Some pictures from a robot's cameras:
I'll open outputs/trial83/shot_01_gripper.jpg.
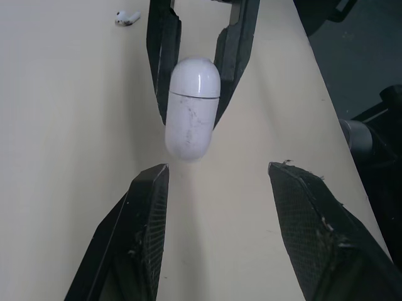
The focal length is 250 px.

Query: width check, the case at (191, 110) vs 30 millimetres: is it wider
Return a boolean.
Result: false
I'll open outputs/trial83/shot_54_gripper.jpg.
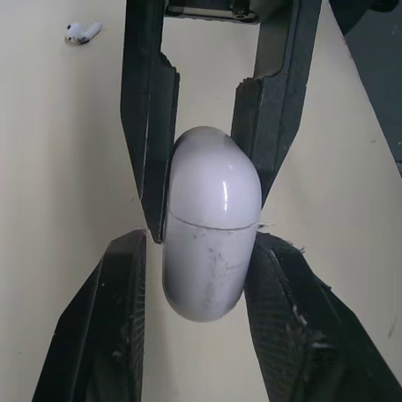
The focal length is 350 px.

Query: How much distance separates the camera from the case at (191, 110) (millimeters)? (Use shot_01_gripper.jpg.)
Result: 96 millimetres
